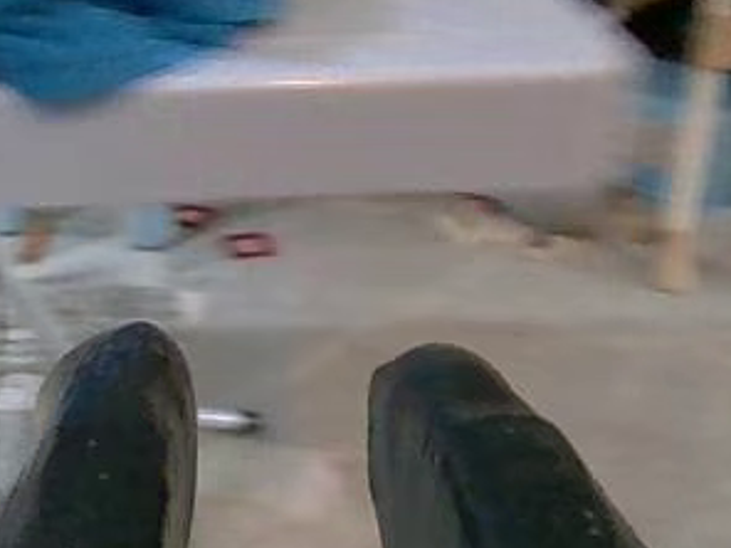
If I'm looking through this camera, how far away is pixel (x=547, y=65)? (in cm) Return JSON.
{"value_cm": 31.5}

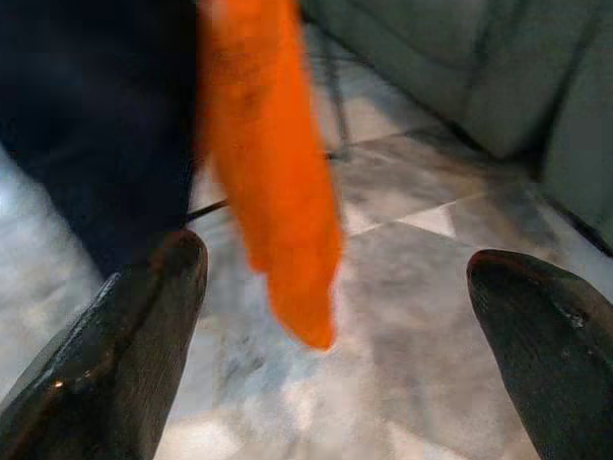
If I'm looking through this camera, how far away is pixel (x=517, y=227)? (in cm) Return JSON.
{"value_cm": 88.3}

